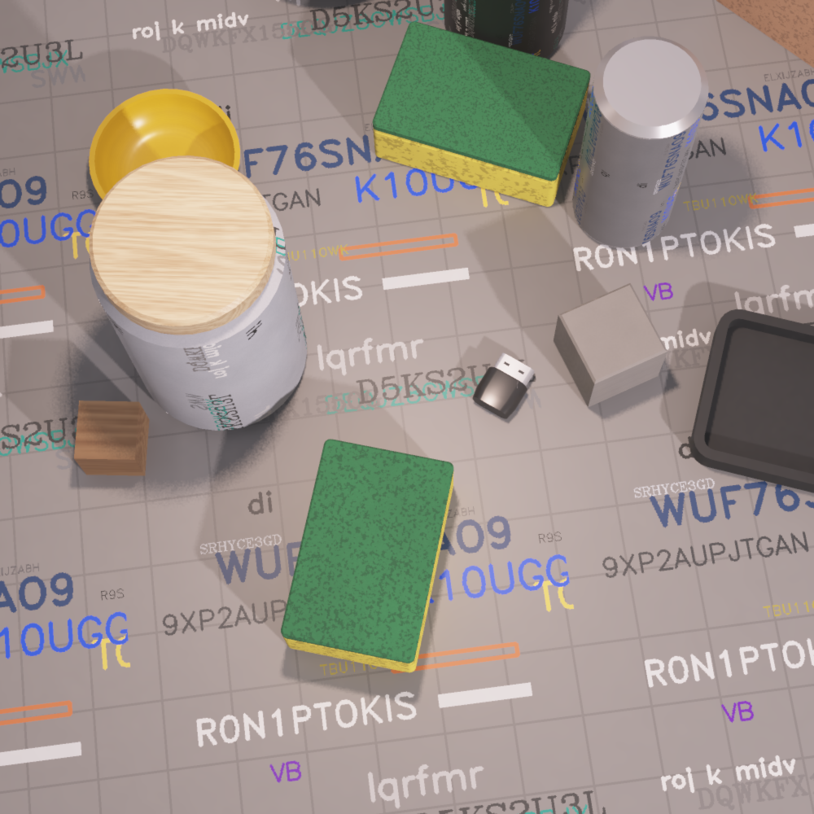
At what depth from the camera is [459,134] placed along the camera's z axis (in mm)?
850

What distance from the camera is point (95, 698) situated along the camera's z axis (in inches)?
31.62

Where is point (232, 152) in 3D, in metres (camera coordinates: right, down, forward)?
(-0.093, -0.136, 0.873)

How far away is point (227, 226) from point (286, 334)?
8.0cm

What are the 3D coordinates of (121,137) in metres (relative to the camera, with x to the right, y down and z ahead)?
(-0.154, -0.146, 0.884)

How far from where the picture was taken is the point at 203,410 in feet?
2.645

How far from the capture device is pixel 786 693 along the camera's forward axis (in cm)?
79.7

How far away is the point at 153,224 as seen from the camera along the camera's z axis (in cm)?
71.5

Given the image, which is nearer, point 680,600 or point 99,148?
point 680,600

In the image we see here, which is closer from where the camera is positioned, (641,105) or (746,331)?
(641,105)

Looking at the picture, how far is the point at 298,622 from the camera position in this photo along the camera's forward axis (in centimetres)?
77.6

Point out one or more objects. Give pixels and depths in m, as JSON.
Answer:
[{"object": "can", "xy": [637, 139], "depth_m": 0.749}, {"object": "cube", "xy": [111, 438], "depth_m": 0.812}]

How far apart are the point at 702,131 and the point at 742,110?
0.084 ft

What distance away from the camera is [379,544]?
2.582 ft

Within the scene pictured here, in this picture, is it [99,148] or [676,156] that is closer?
[676,156]

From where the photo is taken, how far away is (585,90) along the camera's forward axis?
858 millimetres

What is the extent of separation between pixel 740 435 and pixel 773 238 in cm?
11.3

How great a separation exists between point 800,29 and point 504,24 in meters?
0.164
